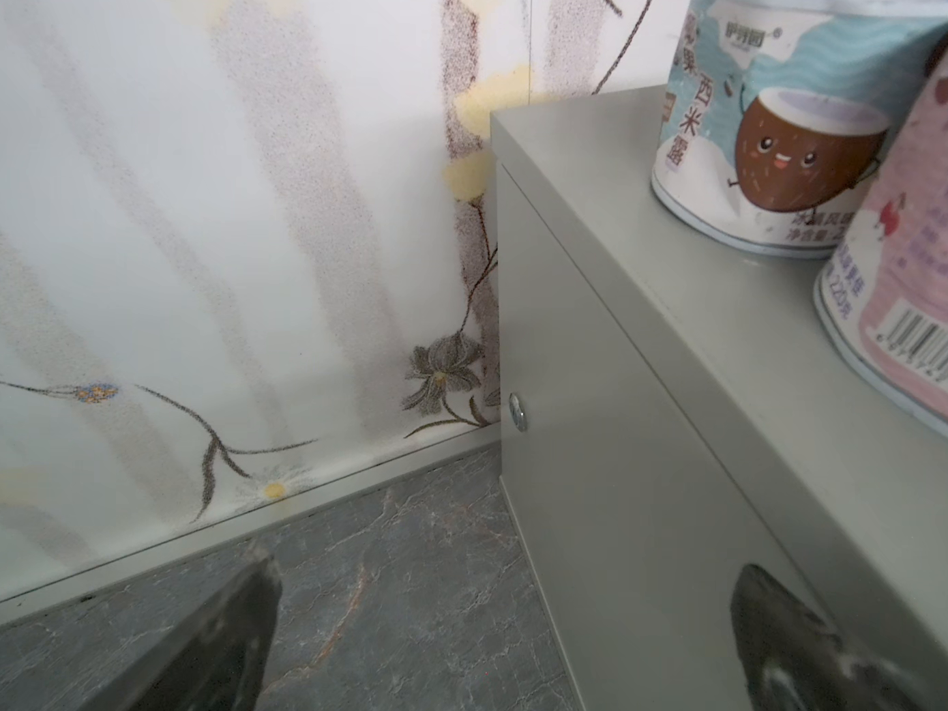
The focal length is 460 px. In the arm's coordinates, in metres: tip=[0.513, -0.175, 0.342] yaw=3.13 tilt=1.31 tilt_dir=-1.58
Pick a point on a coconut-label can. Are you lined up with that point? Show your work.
Coconut-label can: pixel (767, 113)
Going straight down, the gripper lands: below the image
Gap right in the image ~ 0.072 m
Gap up in the image ~ 0.087 m
Image right, in the arm's axes = (cos(yaw), sin(yaw)) = (cos(3.13), sin(3.13)) = (-1.000, 0.012)
Image up, in the arm's axes = (-sin(yaw), cos(yaw)) = (-0.012, -1.000)
Move = gap right * image right + gap up * image up = 0.072 * (-1.000, 0.012) + 0.087 * (-0.012, -1.000) = (-0.073, -0.086) m
Goal = tip + move = (0.513, -0.175) + (-0.073, -0.086) = (0.440, -0.261) m
Distance to move = sqrt((-0.073)**2 + (-0.086)**2) = 0.113 m
Lined up (within 0.02 m)? 0.113 >= 0.02, so no
